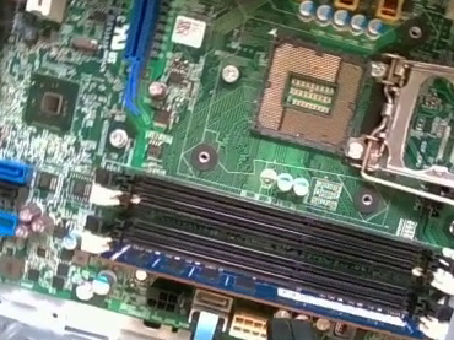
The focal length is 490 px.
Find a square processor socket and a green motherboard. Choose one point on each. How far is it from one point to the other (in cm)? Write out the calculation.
Square processor socket: pixel (312, 86), depth ≈ 21.1 cm
Green motherboard: pixel (233, 91), depth ≈ 21.3 cm
Gap across the image ≈ 3.4 cm
Depth gap = 21.3 − 21.1 = 0.2 cm
Total distance = √(gap across the image² + depth gap²) = √(3.4² + 0.2²) = 3.4 cm
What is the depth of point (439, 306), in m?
0.21
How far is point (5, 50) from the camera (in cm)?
21.3
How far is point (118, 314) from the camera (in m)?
0.24
